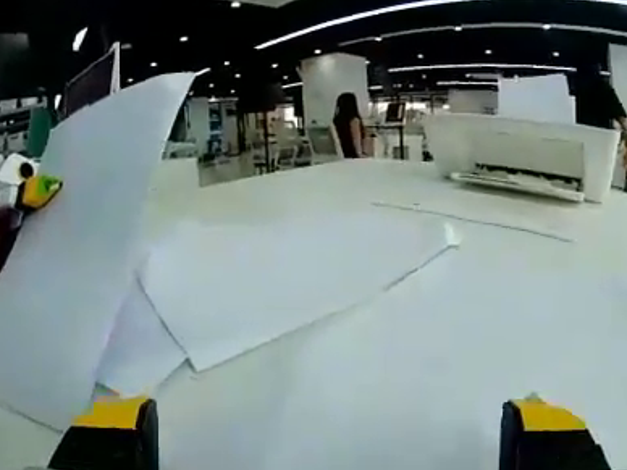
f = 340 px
(1) For pixel 291,83 and pixel 445,360, which is farther from the camera? Format: JSON
Solution: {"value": "pixel 291,83"}
(2) Which object has the greater depth, pixel 354,79 or pixel 307,28? Format: JSON
Solution: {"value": "pixel 354,79"}
(3) Q: distance between pixel 424,12 and pixel 343,230? (Unit: m) Format: JSON
Solution: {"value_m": 5.17}
(4) Is the distance from the camera to pixel 385,339 greater than the distance to pixel 343,230? Format: JSON
Solution: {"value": false}
(5) Compute the depth of pixel 424,12 in camera coordinates. (Unit: m) Format: JSON
Solution: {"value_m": 4.04}
